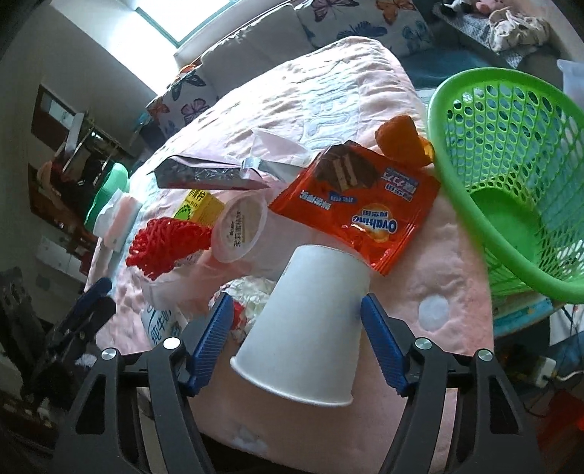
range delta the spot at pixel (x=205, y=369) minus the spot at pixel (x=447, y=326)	-41 millimeters
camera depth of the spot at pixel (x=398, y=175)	159 millimeters
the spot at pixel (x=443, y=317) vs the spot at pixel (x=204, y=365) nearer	the spot at pixel (x=204, y=365)
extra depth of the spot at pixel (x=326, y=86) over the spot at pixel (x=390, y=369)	233 millimeters
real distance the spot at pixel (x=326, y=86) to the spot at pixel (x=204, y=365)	376 millimeters
